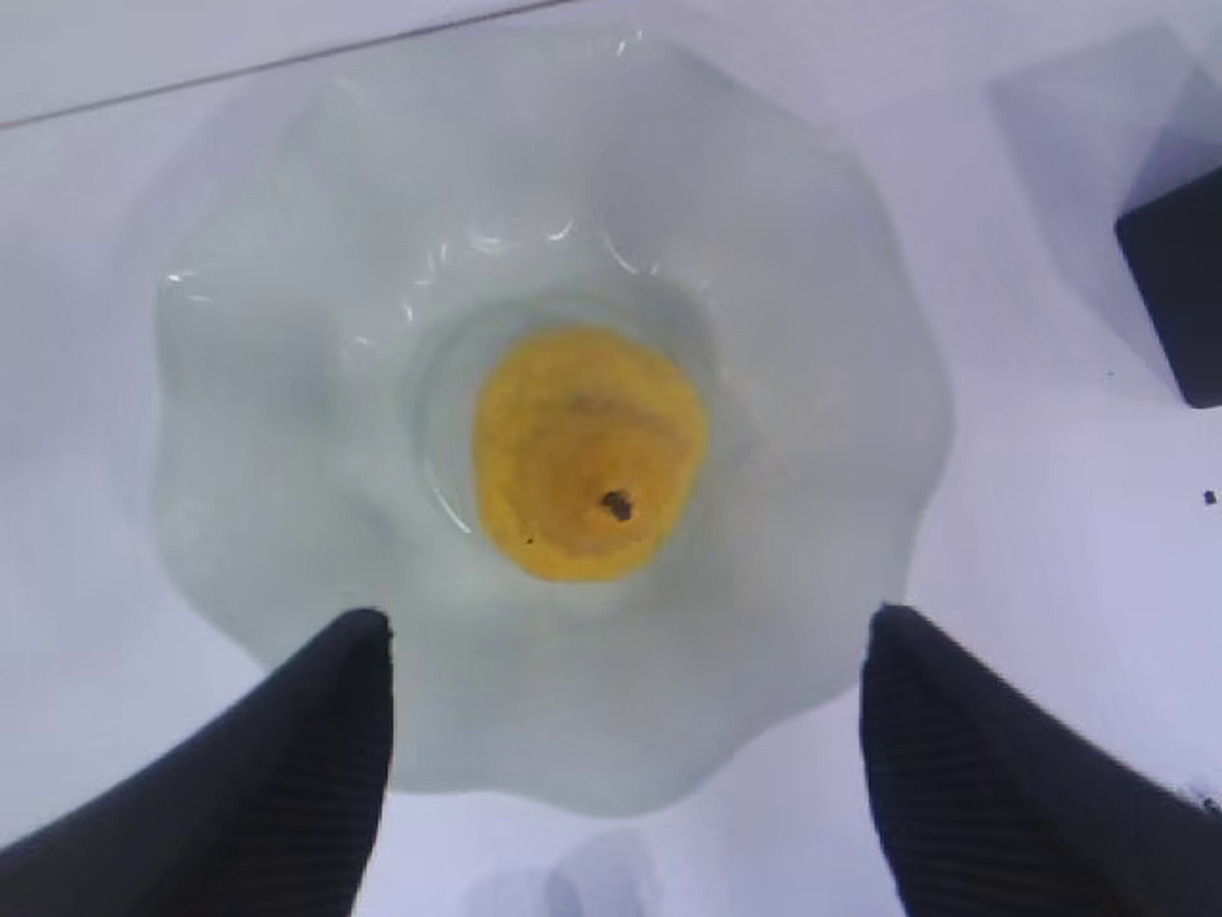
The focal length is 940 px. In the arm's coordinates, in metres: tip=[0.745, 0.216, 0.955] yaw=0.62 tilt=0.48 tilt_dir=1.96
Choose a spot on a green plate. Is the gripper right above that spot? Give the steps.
Green plate: pixel (268, 381)
Where the gripper would land: (552, 579)
Offset right in the image ≈ -0.087 m
Offset up in the image ≈ 0.059 m
Image right, in the arm's axes = (cos(yaw), sin(yaw)) = (cos(0.62), sin(0.62)) = (0.814, 0.581)
Image up, in the arm's axes = (-sin(yaw), cos(yaw)) = (-0.581, 0.814)
Move = offset right * image right + offset up * image up = -0.087 * (0.814, 0.581) + 0.059 * (-0.581, 0.814) = (-0.105, -0.003) m
Goal = tip + move = (0.745, 0.216) + (-0.105, -0.003) = (0.640, 0.213) m
Distance to move = sqrt((-0.105)^2 + (-0.003)^2) = 0.105 m
Lined up (within 0.02 m)? 0.105 >= 0.02, so no
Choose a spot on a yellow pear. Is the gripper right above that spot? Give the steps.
Yellow pear: pixel (590, 478)
Where the gripper would land: (552, 579)
Offset right in the image ≈ 0.011 m
Offset up in the image ≈ 0.031 m
Image right, in the arm's axes = (cos(yaw), sin(yaw)) = (cos(0.62), sin(0.62)) = (0.814, 0.581)
Image up, in the arm's axes = (-sin(yaw), cos(yaw)) = (-0.581, 0.814)
Move = offset right * image right + offset up * image up = 0.011 * (0.814, 0.581) + 0.031 * (-0.581, 0.814) = (-0.009, 0.032) m
Goal = tip + move = (0.745, 0.216) + (-0.009, 0.032) = (0.736, 0.248) m
Distance to move = sqrt((-0.009)^2 + 0.032^2) = 0.033 m
Lined up (within 0.02 m)? 0.033 >= 0.02, so no
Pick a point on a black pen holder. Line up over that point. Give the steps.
Black pen holder: pixel (1182, 289)
Where the gripper would land: (552, 579)
Offset right in the image ≈ 0.199 m
Offset up in the image ≈ 0.094 m
Image right, in the arm's axes = (cos(yaw), sin(yaw)) = (cos(0.62), sin(0.62)) = (0.814, 0.581)
Image up, in the arm's axes = (-sin(yaw), cos(yaw)) = (-0.581, 0.814)
Move = offset right * image right + offset up * image up = 0.199 * (0.814, 0.581) + 0.094 * (-0.581, 0.814) = (0.107, 0.192) m
Goal = tip + move = (0.745, 0.216) + (0.107, 0.192) = (0.852, 0.408) m
Distance to move = sqrt(0.107^2 + 0.192^2) = 0.220 m
Lined up before the move (within 0.02 m)? 0.220 >= 0.02, so no
